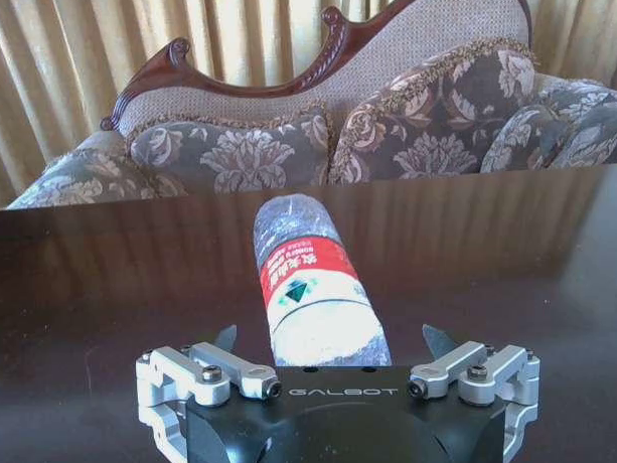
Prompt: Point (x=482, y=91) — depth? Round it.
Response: 1.36 m.

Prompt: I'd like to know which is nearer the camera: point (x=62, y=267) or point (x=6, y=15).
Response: Point (x=62, y=267).

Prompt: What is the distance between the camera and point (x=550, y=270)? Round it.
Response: 0.33 m.

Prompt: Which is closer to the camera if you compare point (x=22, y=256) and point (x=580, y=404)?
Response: Point (x=580, y=404).

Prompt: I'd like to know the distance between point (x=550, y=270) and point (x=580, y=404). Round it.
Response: 0.13 m.

